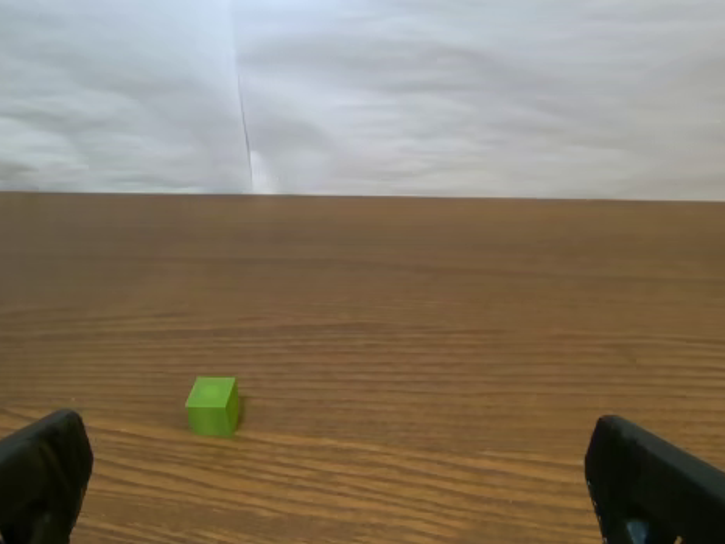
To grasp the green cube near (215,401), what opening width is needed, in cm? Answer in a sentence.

In reality, the green cube near (215,401) is 3.2 centimetres wide.

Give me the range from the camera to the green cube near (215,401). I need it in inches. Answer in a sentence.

From where the picture was taken, the green cube near (215,401) is about 12.7 inches away.

